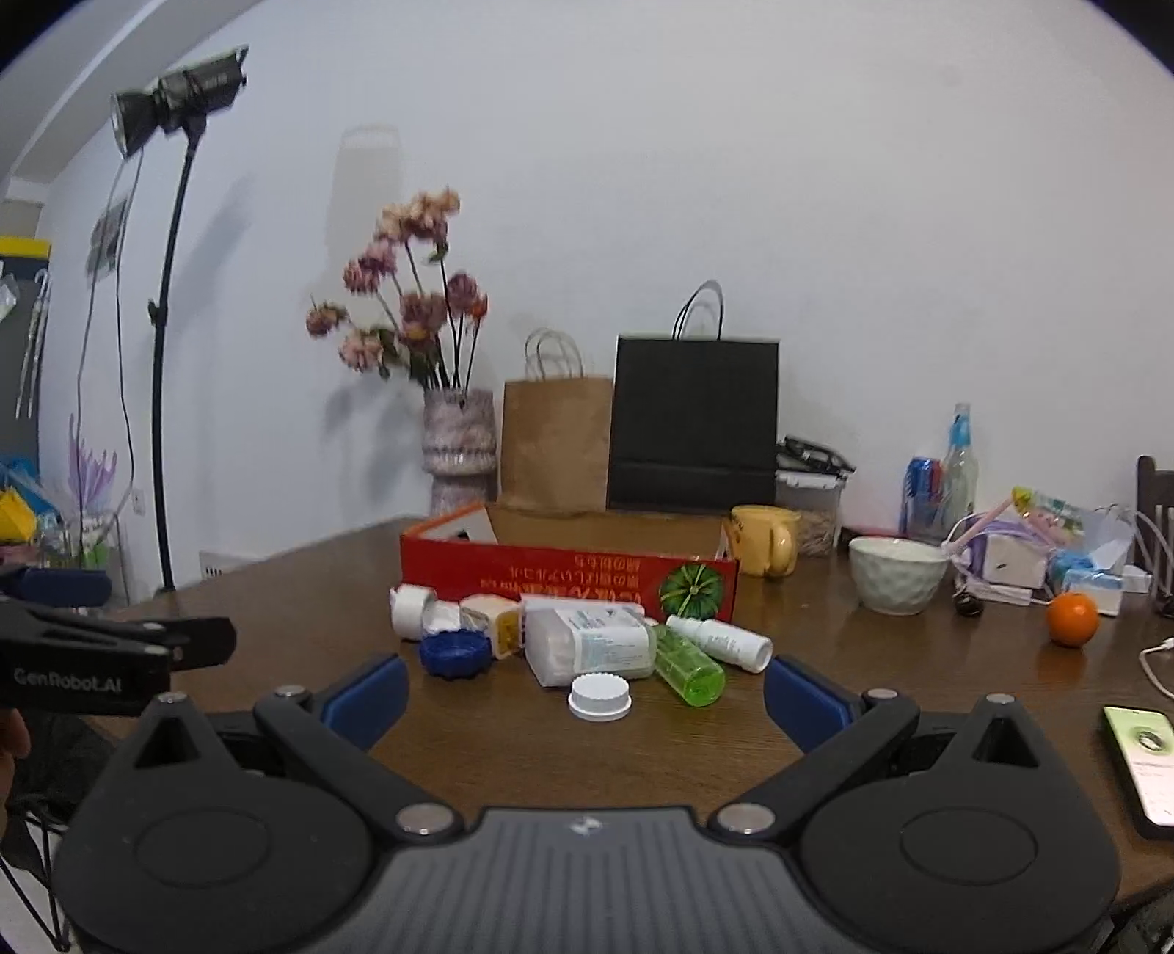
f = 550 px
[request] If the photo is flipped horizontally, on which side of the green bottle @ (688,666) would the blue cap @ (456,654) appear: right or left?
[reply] right
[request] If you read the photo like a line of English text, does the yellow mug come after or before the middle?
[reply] after
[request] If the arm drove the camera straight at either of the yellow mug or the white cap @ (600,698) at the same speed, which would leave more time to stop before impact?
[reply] the yellow mug
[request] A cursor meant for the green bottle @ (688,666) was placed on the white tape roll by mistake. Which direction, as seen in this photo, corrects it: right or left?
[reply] right
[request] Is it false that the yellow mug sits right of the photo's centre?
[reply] no
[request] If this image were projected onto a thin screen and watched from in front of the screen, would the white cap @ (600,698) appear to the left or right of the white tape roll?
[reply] right
